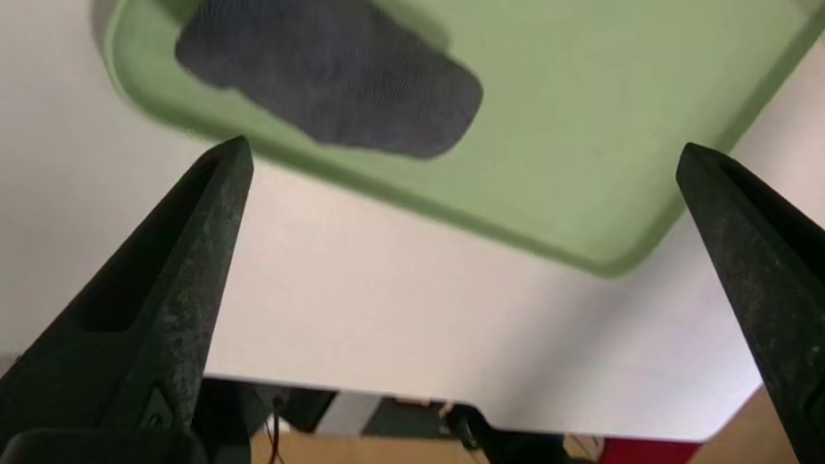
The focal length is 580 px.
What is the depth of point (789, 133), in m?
0.470
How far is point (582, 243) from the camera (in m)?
0.416
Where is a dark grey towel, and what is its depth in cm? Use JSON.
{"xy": [287, 40], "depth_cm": 20.4}
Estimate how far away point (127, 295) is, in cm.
8.1
